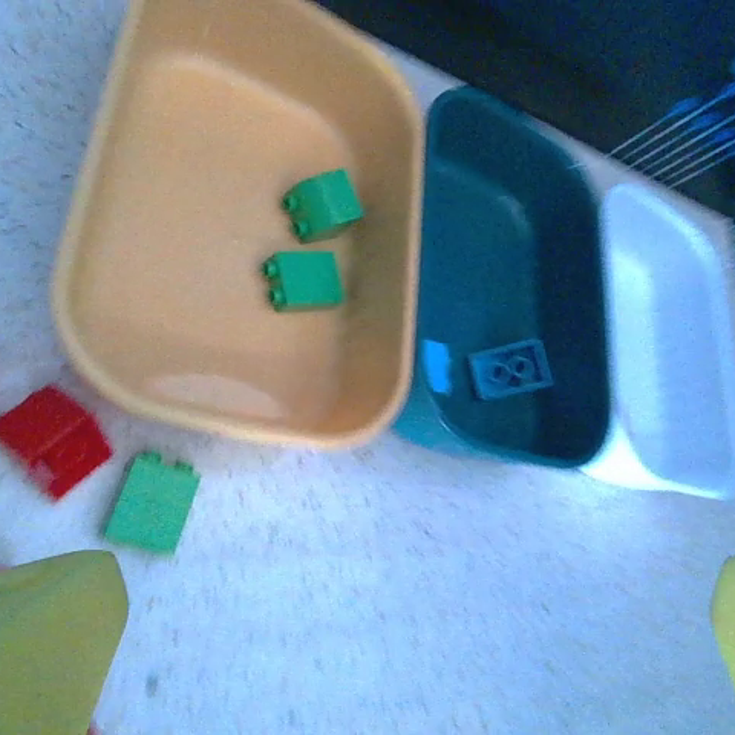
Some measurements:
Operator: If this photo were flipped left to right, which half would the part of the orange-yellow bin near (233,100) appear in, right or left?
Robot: right
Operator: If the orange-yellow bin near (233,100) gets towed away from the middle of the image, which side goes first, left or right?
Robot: left
